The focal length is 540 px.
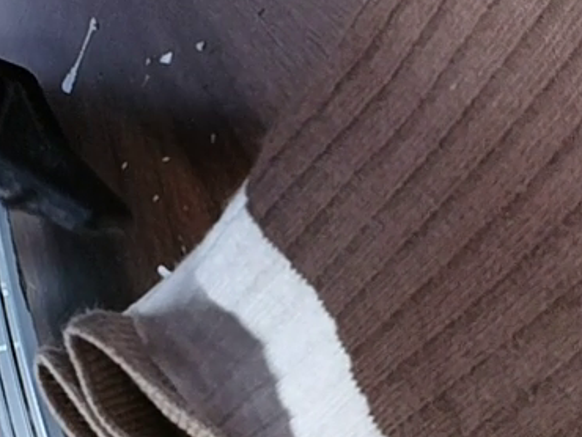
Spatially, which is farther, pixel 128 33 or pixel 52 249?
pixel 52 249

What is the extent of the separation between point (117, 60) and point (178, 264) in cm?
7.8

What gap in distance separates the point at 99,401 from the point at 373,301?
0.055 metres

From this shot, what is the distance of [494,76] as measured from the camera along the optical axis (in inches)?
2.85

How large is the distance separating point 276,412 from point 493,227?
0.047 meters

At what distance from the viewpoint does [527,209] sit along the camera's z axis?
6.8cm

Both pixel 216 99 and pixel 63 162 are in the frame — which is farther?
pixel 216 99

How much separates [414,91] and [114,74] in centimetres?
10.8

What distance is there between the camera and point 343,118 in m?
0.092

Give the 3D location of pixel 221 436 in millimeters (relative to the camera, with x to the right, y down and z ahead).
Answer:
(-12, 37, 86)

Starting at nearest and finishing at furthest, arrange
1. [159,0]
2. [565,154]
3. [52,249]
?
1. [565,154]
2. [159,0]
3. [52,249]

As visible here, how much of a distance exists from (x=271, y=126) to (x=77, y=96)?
0.341 feet

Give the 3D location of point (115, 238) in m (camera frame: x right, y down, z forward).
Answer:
(-0.050, 0.005, 0.146)

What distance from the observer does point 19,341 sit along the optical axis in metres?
0.202

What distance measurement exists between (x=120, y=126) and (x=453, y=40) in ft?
0.343

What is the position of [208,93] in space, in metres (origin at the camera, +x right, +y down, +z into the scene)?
(-0.019, -0.029, 0.121)

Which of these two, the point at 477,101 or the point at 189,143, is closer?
the point at 477,101

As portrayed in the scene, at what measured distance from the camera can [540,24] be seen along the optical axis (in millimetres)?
68

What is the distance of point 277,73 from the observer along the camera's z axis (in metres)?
0.105

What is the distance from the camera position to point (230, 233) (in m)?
0.106

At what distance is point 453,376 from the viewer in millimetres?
70

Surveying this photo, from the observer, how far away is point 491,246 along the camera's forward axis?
0.071 meters

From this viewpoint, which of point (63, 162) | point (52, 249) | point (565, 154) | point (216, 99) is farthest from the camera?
point (52, 249)
